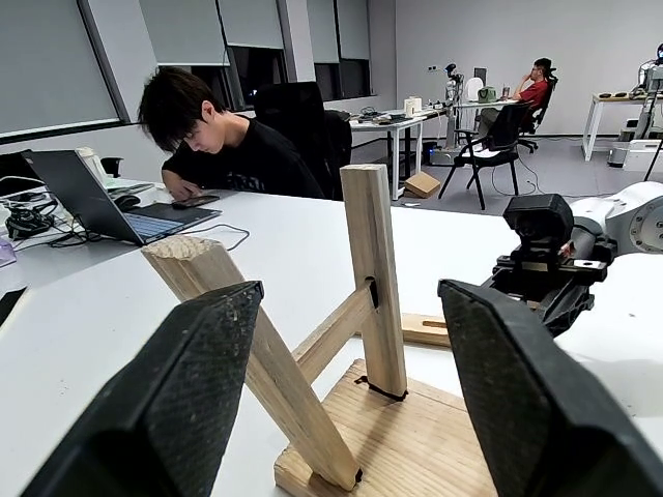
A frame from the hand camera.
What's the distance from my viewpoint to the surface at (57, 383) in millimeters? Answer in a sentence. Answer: The range from the camera to the surface at (57, 383) is 382 mm.
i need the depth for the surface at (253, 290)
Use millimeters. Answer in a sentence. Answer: The camera is separated from the surface at (253, 290) by 97 mm.
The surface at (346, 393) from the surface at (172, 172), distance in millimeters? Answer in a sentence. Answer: Between the surface at (346, 393) and the surface at (172, 172), the distance is 1034 mm.
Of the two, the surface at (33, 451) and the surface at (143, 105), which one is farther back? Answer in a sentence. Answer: Between the surface at (33, 451) and the surface at (143, 105), the more distant from the lens is the surface at (143, 105).
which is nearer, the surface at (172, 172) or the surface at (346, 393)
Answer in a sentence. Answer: Depth-wise, of the surface at (172, 172) and the surface at (346, 393), the nearer is the surface at (346, 393).
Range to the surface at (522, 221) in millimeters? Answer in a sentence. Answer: Measured from the camera, the surface at (522, 221) is 276 mm away.
